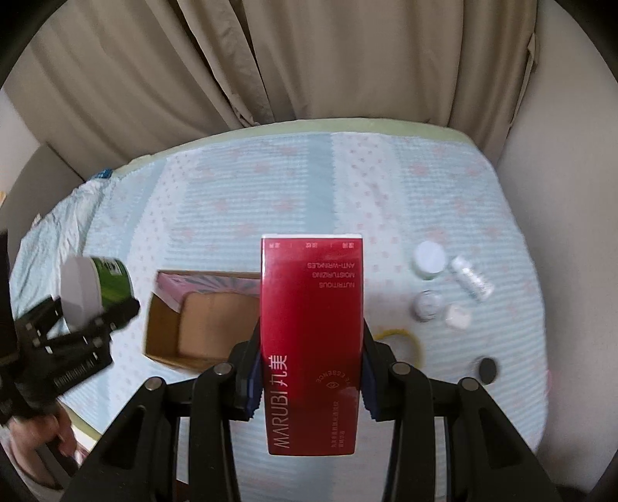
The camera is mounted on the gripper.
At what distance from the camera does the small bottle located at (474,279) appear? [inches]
14 in.
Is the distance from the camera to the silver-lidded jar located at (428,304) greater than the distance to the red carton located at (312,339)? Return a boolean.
True
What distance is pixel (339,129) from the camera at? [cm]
61 cm.
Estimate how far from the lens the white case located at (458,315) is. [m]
0.37 m.
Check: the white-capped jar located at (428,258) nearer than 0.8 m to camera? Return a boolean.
True
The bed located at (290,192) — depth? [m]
0.54 m.
